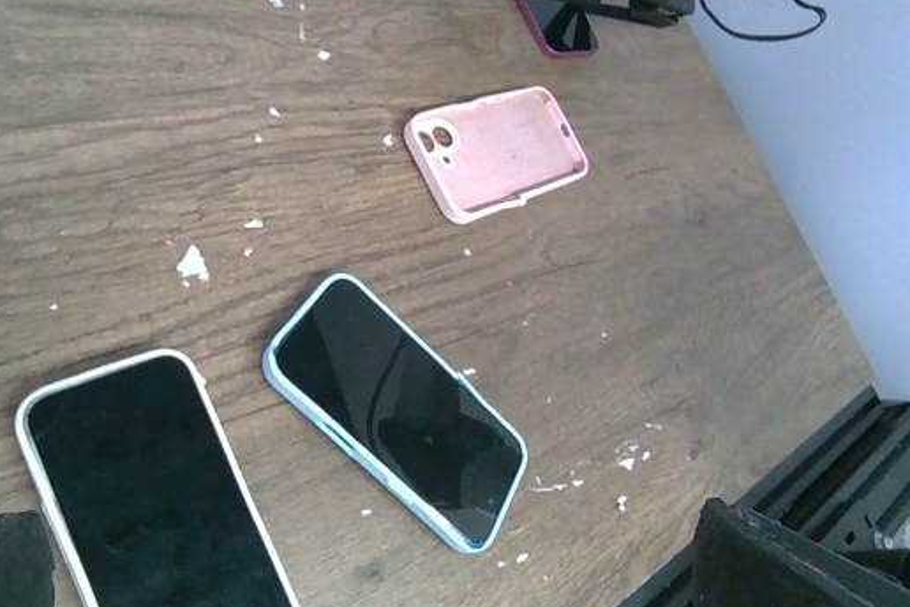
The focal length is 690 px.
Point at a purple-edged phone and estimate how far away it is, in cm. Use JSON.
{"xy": [561, 29], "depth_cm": 56.8}
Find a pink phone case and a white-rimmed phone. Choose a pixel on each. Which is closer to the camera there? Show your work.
Pink phone case: at (487, 152), depth: about 47.3 cm
White-rimmed phone: at (186, 592), depth: about 27.2 cm
Compare the depths: 27.2 < 47.3
Answer: white-rimmed phone
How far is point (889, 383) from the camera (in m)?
0.690
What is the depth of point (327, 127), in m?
0.411
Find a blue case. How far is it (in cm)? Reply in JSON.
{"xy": [275, 376], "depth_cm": 32.6}
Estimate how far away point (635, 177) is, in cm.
56.1
